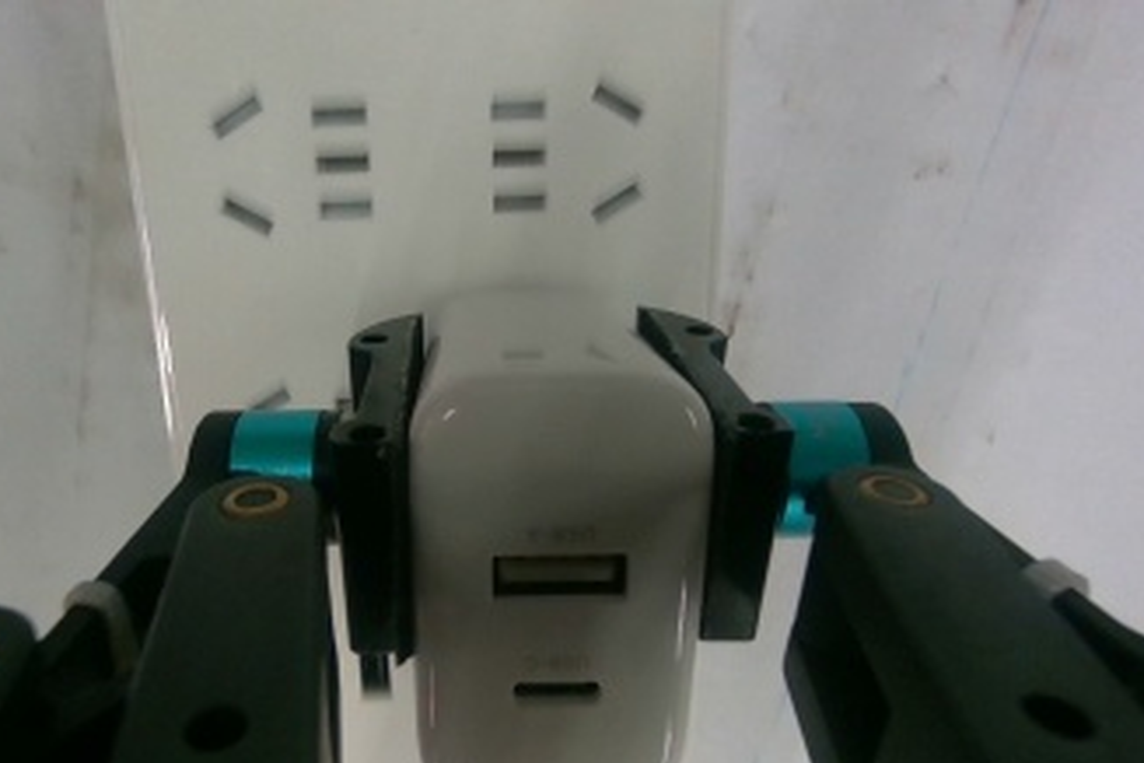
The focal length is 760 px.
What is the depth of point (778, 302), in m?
0.146
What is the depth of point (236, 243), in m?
0.111
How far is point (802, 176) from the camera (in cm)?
14.0
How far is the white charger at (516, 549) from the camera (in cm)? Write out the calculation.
Physical size ≈ 3.3 cm
Edge pixels: (414, 549), (704, 549)
Apparent size = 704 − 414 = 290 px
Distance = focal length × physical size ÷ apparent size = 760 × 3.3 ÷ 290 = 8.6 cm
